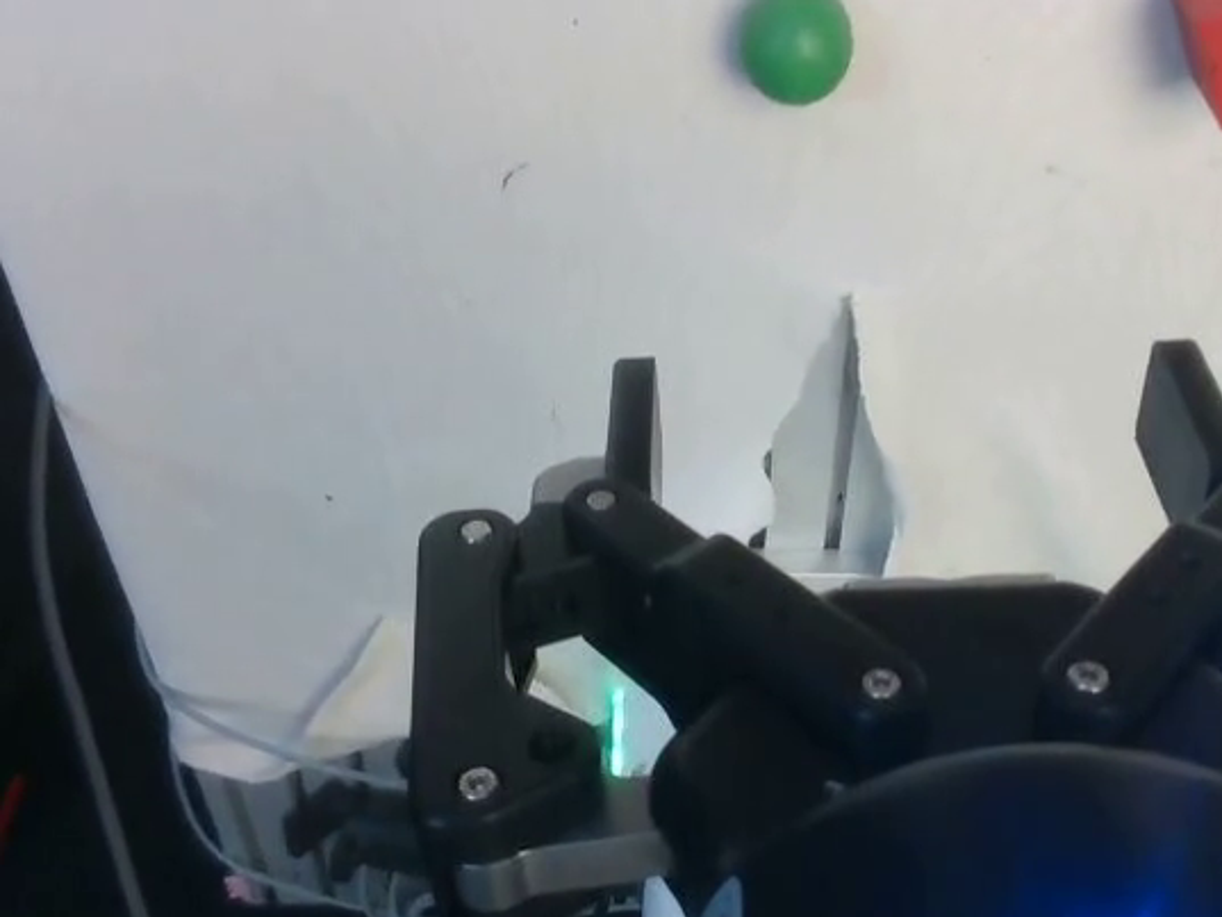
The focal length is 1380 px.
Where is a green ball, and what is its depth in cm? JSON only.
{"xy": [795, 46], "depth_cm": 50.7}
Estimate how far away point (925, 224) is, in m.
0.602
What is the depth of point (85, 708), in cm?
101.7
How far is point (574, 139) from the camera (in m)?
0.575
